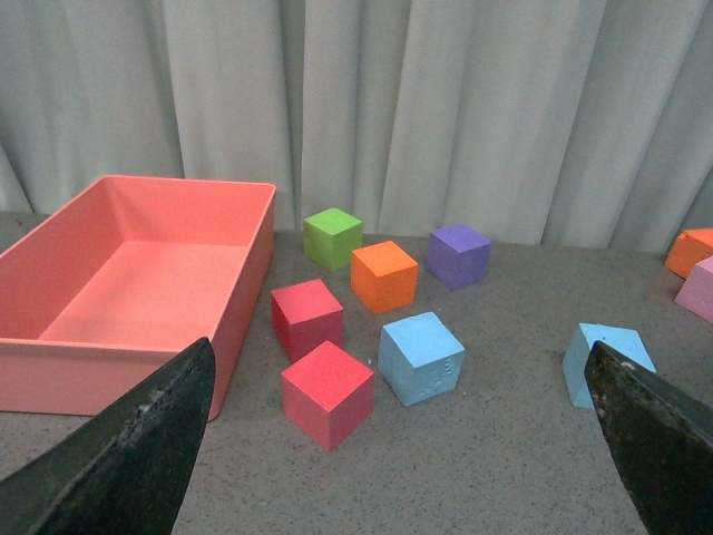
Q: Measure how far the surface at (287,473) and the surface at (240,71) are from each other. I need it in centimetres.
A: 50.3
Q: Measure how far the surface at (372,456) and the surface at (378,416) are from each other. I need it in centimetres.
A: 4.4
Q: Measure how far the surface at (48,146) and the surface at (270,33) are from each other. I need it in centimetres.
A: 39.5
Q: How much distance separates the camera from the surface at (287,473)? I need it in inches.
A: 14.6
